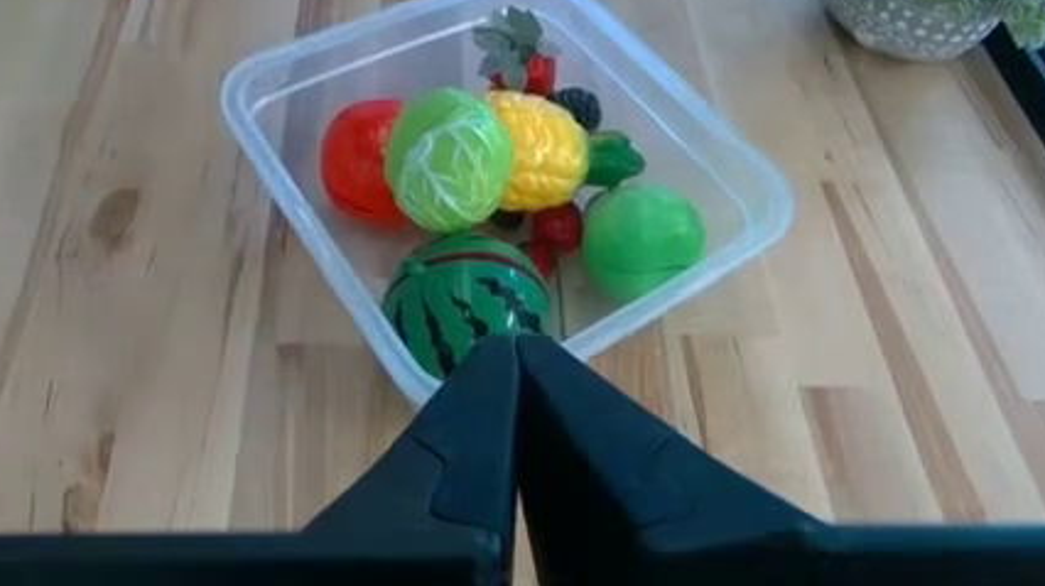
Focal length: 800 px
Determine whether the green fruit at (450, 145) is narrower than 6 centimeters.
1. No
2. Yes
2.
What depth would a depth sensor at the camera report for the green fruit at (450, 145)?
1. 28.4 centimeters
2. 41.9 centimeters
1.
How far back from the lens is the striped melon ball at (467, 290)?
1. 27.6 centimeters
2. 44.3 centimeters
1.
